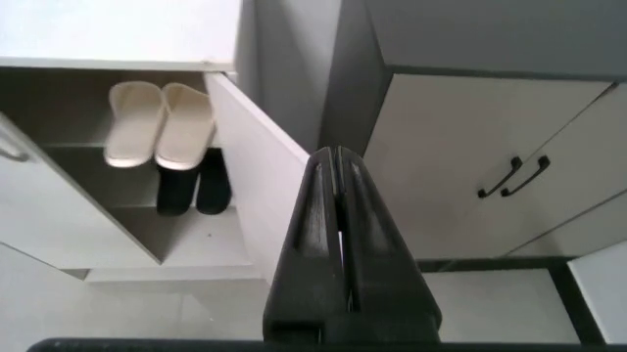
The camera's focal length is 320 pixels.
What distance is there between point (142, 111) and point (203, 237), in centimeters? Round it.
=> roughly 50 cm
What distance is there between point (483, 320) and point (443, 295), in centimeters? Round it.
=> roughly 15 cm
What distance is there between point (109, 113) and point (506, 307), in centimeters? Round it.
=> roughly 131 cm
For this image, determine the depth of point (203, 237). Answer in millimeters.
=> roughly 956 mm
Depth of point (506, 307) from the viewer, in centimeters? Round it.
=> roughly 110 cm
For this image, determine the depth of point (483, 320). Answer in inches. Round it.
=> roughly 42 in
